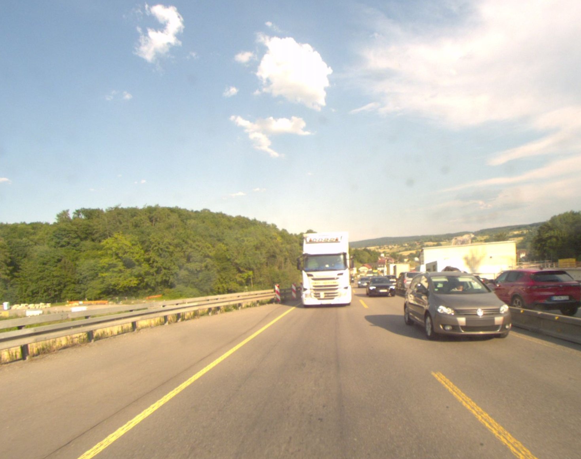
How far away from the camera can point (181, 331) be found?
12099mm

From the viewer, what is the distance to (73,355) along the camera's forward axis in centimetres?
871

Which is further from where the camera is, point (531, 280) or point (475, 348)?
point (531, 280)

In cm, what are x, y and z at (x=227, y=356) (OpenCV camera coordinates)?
(-133, 275, 769)

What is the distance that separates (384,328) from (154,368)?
642 cm

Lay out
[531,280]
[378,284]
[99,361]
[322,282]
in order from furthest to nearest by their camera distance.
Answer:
[378,284] > [322,282] > [531,280] > [99,361]

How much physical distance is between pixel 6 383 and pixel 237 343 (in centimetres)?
439

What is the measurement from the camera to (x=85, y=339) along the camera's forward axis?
1001 centimetres

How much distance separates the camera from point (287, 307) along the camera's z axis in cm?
1987

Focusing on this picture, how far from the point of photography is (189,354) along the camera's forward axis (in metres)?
8.11

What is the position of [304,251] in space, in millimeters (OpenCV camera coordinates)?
(779, 1102, 17966)

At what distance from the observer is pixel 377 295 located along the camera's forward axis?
27.6 metres

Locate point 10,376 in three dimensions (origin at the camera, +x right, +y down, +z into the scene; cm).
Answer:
(-511, 275, 698)

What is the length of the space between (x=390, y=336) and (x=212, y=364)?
4.66 metres

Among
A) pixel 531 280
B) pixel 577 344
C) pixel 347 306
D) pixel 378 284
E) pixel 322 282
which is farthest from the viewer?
pixel 378 284

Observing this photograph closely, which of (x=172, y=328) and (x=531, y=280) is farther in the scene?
(x=172, y=328)

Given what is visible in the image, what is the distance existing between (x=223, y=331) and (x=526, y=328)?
8766 millimetres

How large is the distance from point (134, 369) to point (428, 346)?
19.9ft

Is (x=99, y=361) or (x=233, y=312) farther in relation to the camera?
(x=233, y=312)

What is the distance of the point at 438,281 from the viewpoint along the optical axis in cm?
953

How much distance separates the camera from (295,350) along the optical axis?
794 centimetres

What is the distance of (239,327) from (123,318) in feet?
11.6

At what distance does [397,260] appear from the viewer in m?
60.6
